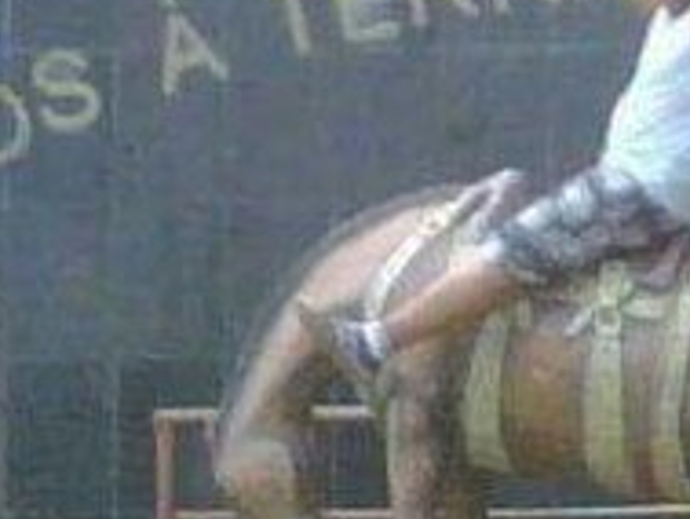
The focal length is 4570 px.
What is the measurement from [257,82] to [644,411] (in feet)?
11.1

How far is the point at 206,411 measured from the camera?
1430cm

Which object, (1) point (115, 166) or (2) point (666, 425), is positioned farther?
(1) point (115, 166)

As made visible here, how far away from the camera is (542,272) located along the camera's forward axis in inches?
469

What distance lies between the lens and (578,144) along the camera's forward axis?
14784 millimetres

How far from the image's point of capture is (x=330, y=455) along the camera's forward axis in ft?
48.1

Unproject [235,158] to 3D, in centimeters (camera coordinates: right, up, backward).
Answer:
(-36, 33, -1491)

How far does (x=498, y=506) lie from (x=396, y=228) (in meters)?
2.32

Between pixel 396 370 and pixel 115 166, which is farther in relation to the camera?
pixel 115 166

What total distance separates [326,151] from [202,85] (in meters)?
0.46

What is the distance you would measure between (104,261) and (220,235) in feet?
1.27

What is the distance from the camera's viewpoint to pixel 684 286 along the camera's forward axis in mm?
11899

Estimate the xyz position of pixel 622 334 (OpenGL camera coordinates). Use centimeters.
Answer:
(72, -19, -1191)

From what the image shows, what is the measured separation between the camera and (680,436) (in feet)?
38.9

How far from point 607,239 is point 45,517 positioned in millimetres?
3437

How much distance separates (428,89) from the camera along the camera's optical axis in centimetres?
1488

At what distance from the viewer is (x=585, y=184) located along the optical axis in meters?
12.0

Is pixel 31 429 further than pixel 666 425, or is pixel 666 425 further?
pixel 31 429

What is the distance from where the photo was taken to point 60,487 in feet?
48.6

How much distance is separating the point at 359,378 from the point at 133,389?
2.74m

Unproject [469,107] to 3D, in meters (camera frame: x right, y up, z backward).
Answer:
(0.40, 0.49, -14.85)
